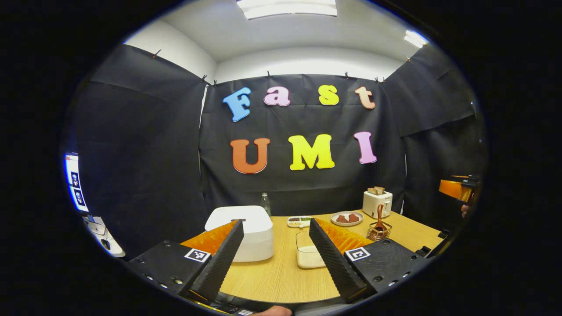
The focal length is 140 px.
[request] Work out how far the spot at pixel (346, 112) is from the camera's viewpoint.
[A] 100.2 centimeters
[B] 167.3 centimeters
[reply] [A] 100.2 centimeters
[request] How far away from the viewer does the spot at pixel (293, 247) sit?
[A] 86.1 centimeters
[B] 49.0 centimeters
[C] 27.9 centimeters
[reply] [B] 49.0 centimeters
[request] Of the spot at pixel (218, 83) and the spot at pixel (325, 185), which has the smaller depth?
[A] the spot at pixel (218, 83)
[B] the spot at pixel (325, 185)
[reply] [B] the spot at pixel (325, 185)
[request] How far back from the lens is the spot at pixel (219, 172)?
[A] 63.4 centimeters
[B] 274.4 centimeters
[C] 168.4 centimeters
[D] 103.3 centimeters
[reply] [D] 103.3 centimeters
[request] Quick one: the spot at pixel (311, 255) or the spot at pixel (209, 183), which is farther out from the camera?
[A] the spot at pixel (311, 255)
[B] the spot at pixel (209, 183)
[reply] [B] the spot at pixel (209, 183)
